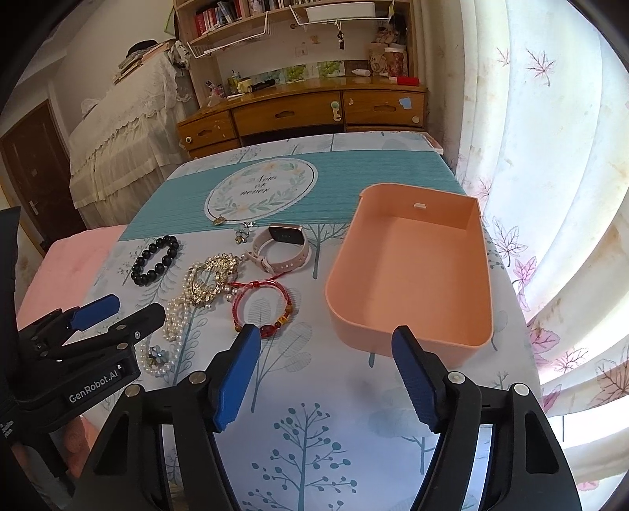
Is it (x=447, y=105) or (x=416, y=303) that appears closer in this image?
(x=416, y=303)

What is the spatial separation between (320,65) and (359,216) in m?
1.41

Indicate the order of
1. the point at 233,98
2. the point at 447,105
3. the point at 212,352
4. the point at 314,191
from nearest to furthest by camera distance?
the point at 212,352
the point at 314,191
the point at 447,105
the point at 233,98

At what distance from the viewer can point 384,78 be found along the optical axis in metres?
0.88

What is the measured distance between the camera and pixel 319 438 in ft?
0.49

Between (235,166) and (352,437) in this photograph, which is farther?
(235,166)

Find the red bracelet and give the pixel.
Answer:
[265,307]

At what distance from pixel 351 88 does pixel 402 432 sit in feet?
3.38

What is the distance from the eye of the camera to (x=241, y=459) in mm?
139

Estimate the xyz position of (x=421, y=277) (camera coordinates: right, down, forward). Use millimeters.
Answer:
(95, 7, 224)

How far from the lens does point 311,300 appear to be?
229mm

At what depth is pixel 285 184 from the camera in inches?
14.78

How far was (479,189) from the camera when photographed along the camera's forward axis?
51.6 cm

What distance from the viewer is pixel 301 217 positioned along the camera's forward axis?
31.3 centimetres

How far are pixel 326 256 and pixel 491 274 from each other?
185 millimetres

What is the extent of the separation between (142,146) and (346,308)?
1392mm

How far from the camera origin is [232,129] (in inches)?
36.42

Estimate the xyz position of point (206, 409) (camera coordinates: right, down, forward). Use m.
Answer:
(-0.038, 0.045, 0.061)
